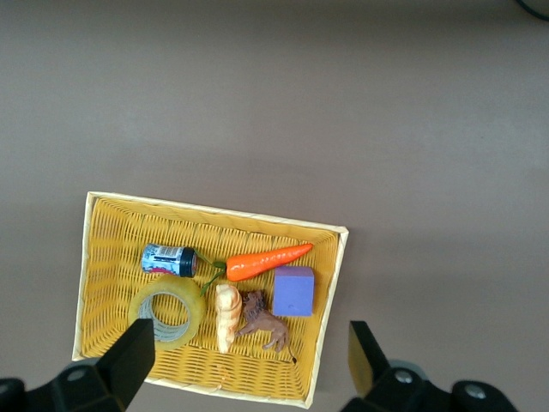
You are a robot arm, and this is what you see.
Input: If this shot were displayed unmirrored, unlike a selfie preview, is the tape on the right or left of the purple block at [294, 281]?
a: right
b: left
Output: b
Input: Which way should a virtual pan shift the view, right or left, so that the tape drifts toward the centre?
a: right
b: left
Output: b
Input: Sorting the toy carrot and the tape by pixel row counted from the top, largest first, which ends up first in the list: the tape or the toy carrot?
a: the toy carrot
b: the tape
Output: b
